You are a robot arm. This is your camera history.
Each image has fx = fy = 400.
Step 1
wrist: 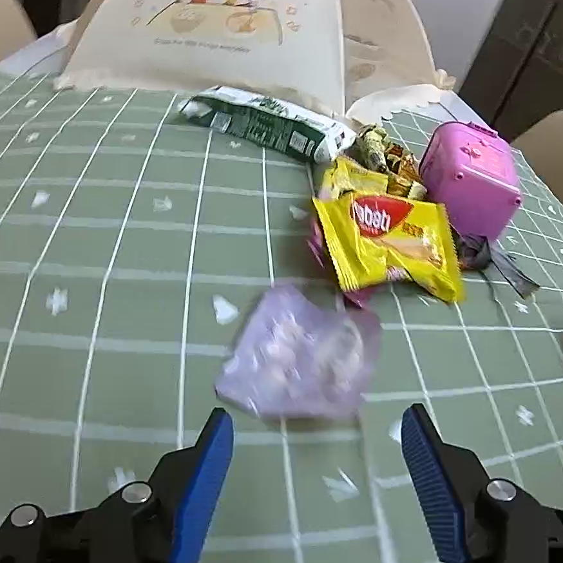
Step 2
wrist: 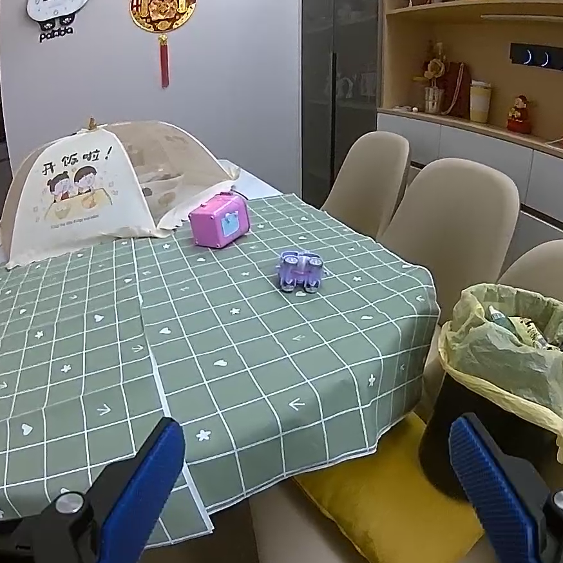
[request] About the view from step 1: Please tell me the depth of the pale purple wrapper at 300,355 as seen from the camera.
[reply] 8.4 in
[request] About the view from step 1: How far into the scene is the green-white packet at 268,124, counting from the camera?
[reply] 12.6 in
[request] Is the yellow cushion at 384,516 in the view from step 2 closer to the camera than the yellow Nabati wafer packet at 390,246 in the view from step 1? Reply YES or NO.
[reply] NO
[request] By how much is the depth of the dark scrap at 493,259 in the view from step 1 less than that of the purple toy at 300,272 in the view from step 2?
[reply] 10.3 in
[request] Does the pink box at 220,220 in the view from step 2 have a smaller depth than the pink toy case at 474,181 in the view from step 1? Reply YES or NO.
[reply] NO
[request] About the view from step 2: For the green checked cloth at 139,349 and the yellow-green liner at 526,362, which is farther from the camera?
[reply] the green checked cloth
